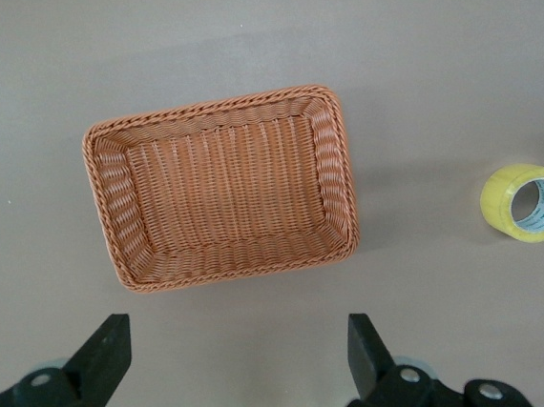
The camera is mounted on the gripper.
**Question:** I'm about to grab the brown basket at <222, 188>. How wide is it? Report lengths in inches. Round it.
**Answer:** 9 in.

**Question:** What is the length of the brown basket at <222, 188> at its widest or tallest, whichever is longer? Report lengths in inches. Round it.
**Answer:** 13 in.

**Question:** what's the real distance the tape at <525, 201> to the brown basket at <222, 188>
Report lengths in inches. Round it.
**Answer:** 18 in.

